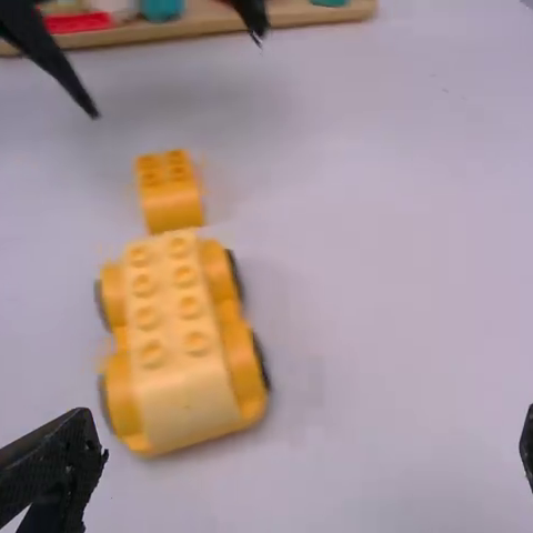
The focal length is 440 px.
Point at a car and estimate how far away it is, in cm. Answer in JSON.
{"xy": [179, 343], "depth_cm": 15.8}
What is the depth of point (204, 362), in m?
0.154
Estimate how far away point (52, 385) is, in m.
0.188
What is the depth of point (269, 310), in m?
0.215
